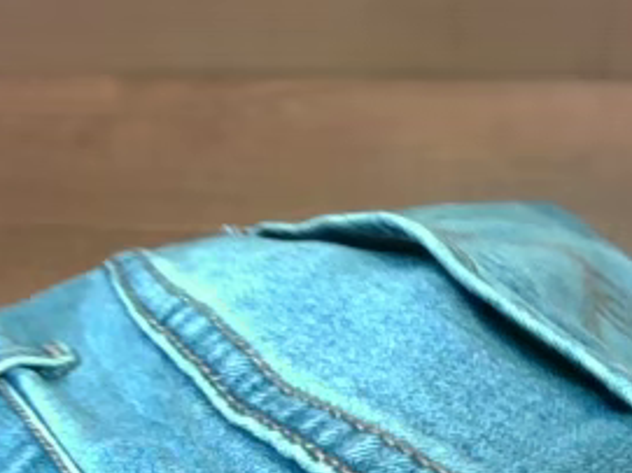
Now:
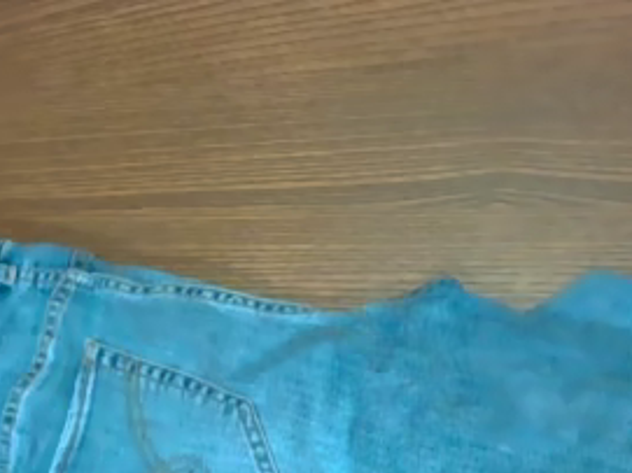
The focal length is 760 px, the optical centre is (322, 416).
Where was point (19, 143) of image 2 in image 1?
[210, 191]
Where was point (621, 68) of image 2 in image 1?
out of view
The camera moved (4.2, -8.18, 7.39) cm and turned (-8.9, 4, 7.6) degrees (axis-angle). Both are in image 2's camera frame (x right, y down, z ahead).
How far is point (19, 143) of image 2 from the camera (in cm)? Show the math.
In image 1: (210, 191)
Lens distortion: small
Without the rotation = (210, 191) rotated by (8.9, -4, -7.6) degrees = (107, 73)
Parallax in x = 107 - 19 = 88 px
Pixels from centre = 107 - 322 = -215 px
Depth = (focal length · move right - pixels from centre · move ahead) / parallax = (760 · 4.2 - (-215) · 7.39) / 88 = (3192 - (-1588.85)) / 88 = 4780.85 / 88 = 54.3 cm
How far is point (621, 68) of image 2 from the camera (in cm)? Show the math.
In image 1: out of view, so can't triangulate
Estimated depth ≈ 46.7 cm
